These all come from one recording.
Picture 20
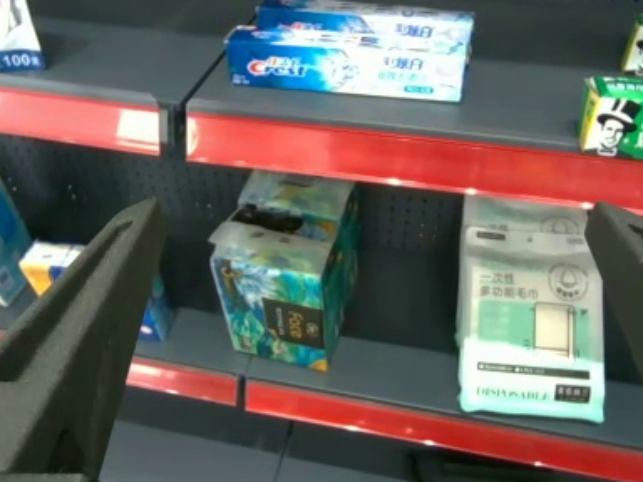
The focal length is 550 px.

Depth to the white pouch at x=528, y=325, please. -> ~67.8 cm
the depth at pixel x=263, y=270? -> ~60.7 cm
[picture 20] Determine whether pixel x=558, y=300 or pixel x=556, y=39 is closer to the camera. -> Pixel x=556, y=39
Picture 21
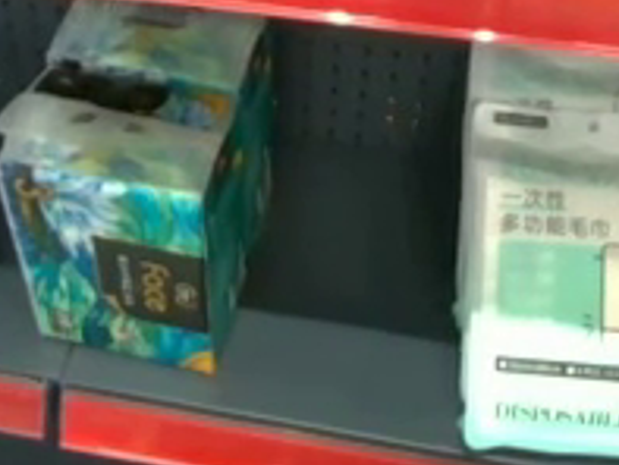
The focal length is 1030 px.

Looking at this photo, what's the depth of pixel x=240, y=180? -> ~69.7 cm
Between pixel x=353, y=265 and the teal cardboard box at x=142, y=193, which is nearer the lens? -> The teal cardboard box at x=142, y=193
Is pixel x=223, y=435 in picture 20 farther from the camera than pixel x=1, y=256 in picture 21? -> Yes
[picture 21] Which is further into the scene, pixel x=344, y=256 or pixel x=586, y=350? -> Pixel x=344, y=256
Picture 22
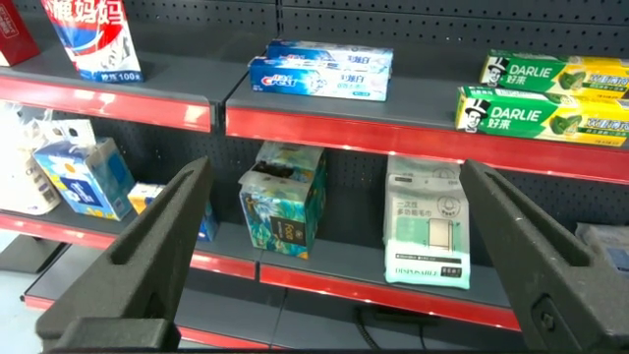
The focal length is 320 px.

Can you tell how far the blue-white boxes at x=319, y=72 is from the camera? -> ~44.6 cm
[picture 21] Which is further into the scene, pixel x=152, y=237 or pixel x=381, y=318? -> Pixel x=381, y=318
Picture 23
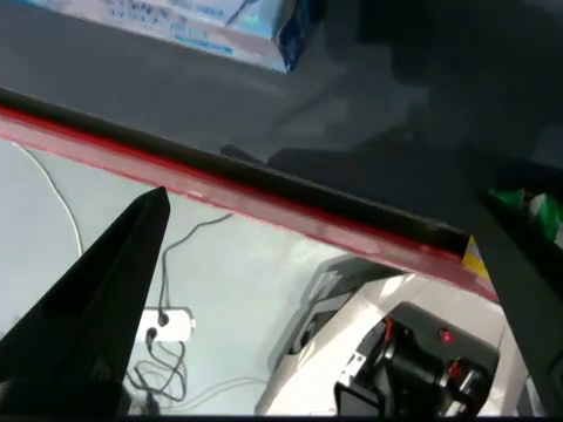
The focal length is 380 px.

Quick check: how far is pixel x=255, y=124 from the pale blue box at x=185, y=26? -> ~4.6 cm
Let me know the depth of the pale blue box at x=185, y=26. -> ~14.1 cm
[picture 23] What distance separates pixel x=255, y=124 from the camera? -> ~16.8 cm
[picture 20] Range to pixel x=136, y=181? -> ~88.2 cm
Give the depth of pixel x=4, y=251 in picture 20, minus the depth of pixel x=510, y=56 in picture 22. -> 29.2 cm
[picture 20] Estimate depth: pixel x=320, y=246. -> ~62.1 cm
